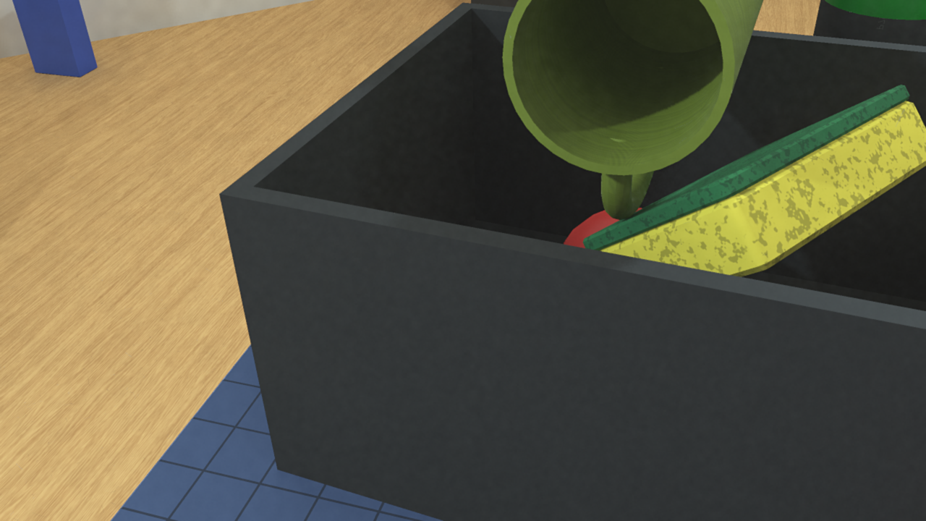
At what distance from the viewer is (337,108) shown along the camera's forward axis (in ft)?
1.00

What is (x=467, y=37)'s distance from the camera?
40.3 centimetres

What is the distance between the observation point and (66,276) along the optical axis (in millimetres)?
1953

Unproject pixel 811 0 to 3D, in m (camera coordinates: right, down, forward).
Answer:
(1.459, -1.089, 3.535)

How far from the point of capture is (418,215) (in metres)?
0.39

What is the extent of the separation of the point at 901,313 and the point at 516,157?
0.841ft

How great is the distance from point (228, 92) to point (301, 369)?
274.0 centimetres

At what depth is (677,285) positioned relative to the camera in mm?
212

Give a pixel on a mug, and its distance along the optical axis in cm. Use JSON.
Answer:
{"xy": [624, 82], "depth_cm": 31.0}

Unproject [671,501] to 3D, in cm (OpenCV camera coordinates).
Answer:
(6.2, 7.2, 25.3)

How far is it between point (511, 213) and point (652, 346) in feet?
0.77

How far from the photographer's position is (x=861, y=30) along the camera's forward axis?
41.9cm

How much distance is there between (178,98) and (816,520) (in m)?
2.86

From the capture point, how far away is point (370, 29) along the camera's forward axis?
3362 mm

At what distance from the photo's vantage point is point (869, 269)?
1.298ft

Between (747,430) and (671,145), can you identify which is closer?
(747,430)

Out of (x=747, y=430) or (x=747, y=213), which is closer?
(x=747, y=430)

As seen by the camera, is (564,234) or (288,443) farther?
(564,234)
